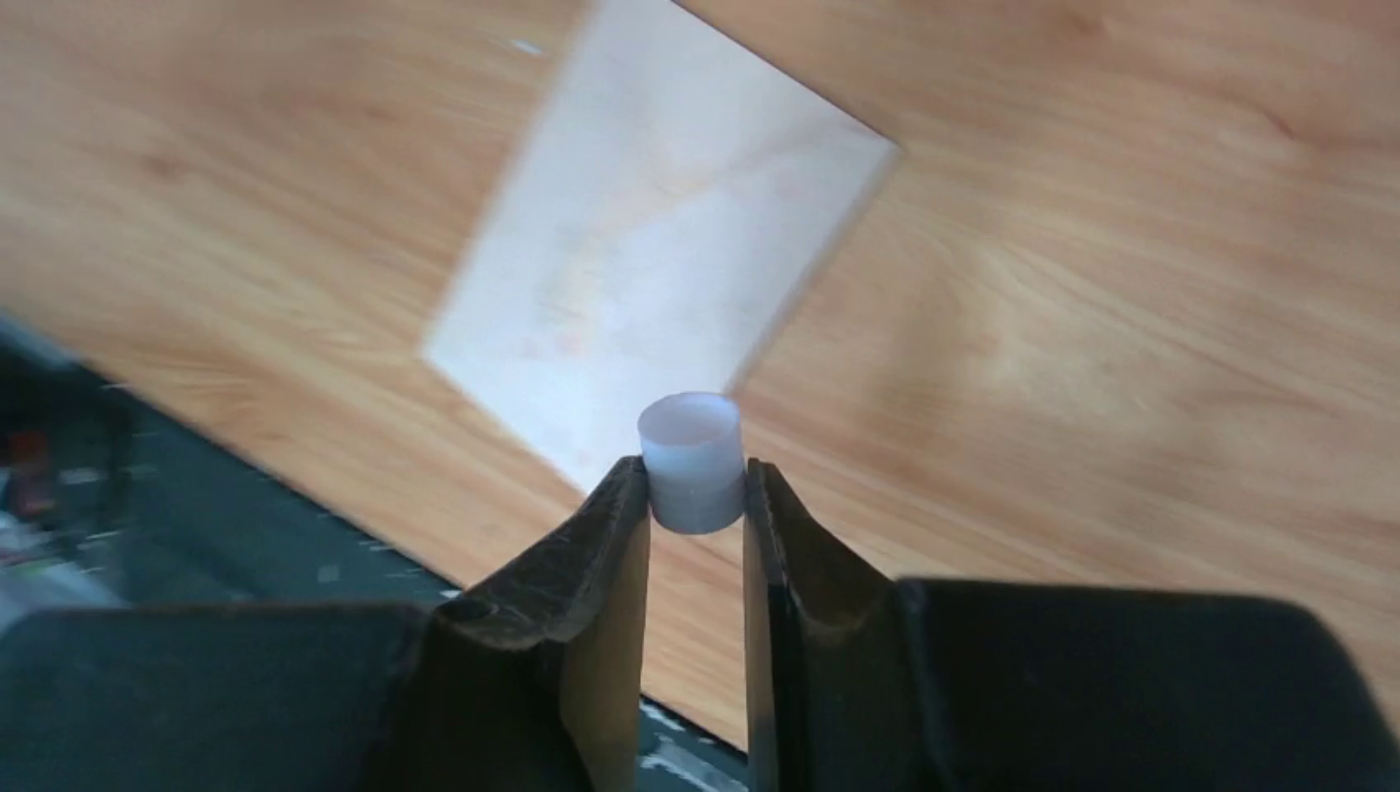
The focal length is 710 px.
The actual length of the white cap is close to 1.1in.
Measured across, the white cap comes to 0.7in.
Measured from the camera, the white cap is 5.3in away.
